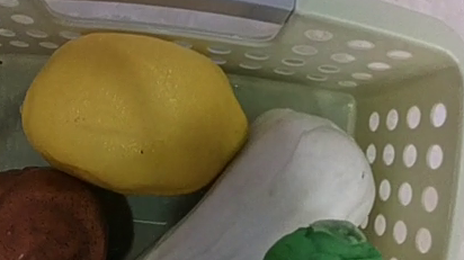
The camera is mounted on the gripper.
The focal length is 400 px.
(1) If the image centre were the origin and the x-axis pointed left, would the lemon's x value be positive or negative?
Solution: positive
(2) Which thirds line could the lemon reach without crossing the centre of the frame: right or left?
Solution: left
